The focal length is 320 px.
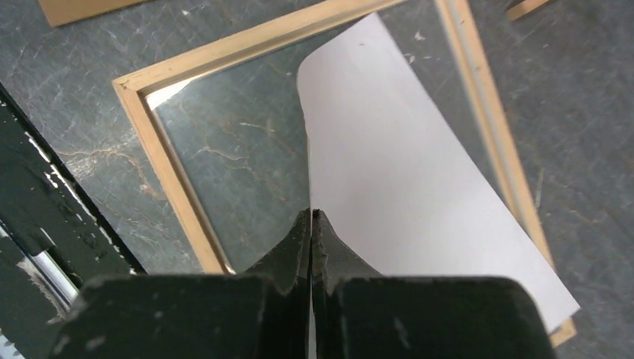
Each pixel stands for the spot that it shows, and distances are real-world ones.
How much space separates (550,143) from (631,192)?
136 mm

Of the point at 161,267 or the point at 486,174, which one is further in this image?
the point at 486,174

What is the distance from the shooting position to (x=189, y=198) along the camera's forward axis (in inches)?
11.44

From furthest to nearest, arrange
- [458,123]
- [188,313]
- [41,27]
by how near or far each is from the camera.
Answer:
[458,123] > [41,27] > [188,313]

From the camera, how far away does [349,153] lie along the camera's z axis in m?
0.318

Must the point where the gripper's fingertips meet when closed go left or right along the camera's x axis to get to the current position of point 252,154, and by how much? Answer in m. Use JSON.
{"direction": "left", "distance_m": 0.059}

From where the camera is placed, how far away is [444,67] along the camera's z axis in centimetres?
34.0

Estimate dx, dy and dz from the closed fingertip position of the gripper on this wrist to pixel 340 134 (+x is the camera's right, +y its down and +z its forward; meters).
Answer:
(0.026, -0.061, 0.166)

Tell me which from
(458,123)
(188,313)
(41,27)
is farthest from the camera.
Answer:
(458,123)

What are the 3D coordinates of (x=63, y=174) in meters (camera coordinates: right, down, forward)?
(-0.220, -0.005, 0.280)

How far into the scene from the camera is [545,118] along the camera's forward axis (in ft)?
1.206

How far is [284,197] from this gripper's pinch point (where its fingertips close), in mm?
170

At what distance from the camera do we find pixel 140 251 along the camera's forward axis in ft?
0.967

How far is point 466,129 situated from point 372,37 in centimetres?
14.1

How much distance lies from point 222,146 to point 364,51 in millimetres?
166

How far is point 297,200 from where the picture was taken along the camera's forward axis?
320mm

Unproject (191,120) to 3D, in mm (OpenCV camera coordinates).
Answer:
(-113, -56, 296)

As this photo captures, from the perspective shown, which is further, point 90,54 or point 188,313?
point 90,54

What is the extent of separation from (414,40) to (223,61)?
0.635ft

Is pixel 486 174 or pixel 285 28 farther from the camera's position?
pixel 486 174

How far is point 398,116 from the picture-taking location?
1.063ft

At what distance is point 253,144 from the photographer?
308 mm

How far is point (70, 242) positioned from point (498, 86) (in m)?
0.451

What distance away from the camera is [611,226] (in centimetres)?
39.6

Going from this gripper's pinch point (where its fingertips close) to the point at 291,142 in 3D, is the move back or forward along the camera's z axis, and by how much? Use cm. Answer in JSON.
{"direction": "forward", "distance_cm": 16.5}

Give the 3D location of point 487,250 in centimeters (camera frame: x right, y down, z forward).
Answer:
(18.7, 7.5, 34.9)

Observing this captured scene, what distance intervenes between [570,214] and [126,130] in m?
0.490
